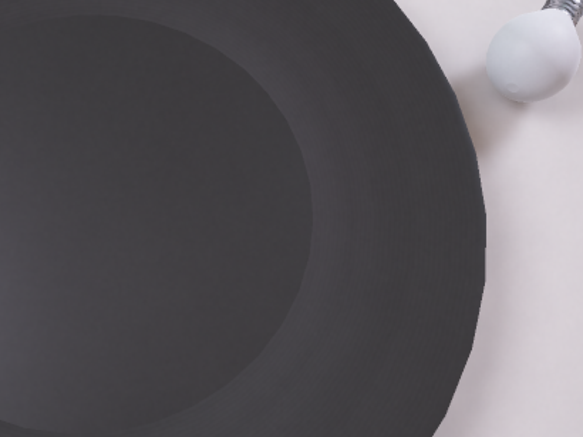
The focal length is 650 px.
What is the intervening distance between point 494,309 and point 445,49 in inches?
4.02

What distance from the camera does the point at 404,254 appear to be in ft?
0.702

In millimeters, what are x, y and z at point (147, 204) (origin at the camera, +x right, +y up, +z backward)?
(-48, 5, -214)

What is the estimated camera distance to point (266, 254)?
8.48 inches

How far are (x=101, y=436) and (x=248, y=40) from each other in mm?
144

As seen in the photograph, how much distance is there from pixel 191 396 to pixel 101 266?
50mm

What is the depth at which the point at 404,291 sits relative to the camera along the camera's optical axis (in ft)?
0.686

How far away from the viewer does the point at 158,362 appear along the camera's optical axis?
198 millimetres

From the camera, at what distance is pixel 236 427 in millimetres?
191

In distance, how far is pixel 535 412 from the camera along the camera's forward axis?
21.7 centimetres

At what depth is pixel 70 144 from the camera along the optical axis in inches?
8.53

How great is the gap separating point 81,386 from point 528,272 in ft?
0.508

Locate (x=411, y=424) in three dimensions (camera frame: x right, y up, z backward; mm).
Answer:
(35, -60, -191)

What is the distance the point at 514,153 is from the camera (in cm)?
24.9
